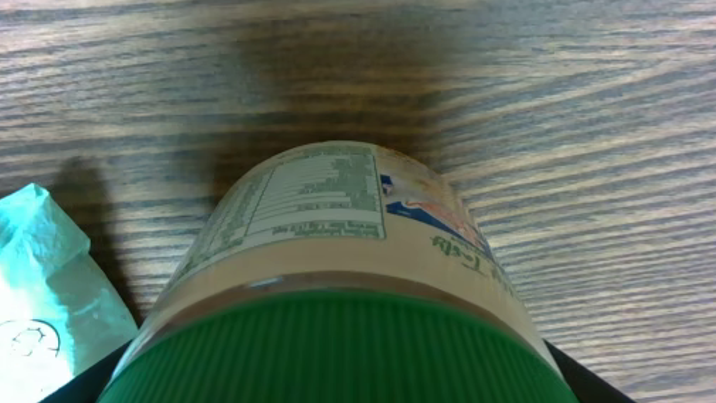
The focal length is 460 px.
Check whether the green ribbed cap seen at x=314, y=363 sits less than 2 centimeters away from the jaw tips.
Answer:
No.
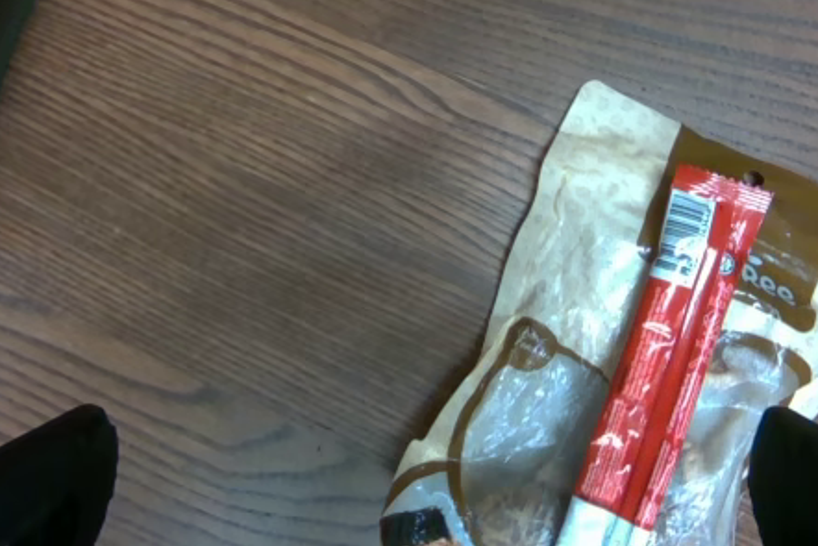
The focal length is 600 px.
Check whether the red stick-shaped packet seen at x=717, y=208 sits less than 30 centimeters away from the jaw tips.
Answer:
Yes.
